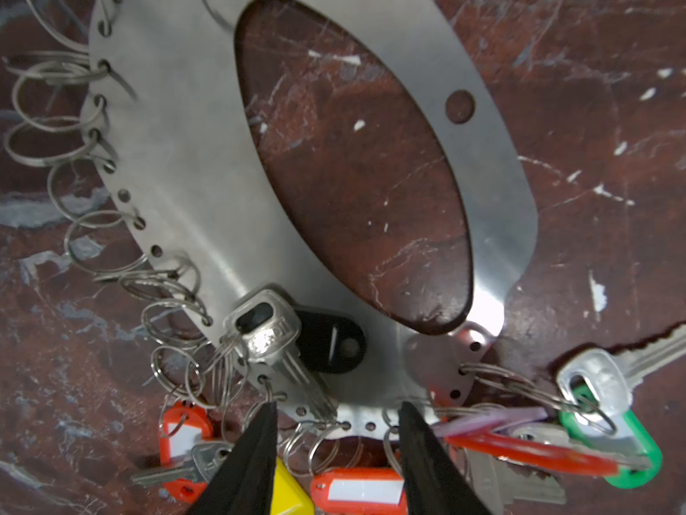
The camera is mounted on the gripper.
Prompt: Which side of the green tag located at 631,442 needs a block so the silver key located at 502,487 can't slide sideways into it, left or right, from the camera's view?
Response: left

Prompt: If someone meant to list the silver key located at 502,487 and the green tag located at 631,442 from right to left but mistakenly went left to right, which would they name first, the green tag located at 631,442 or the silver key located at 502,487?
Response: the silver key

